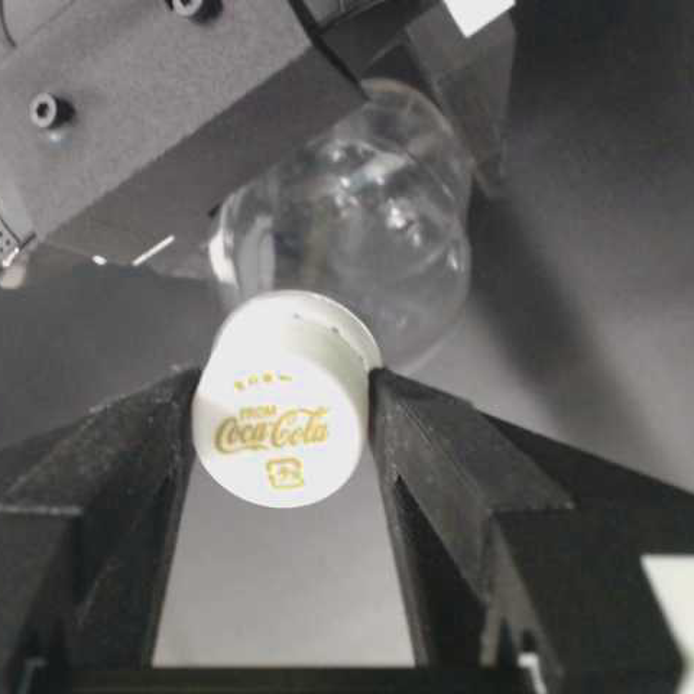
Q1. What width must the gripper clear to close on the white bottle cap?
A1. approx. 31 mm

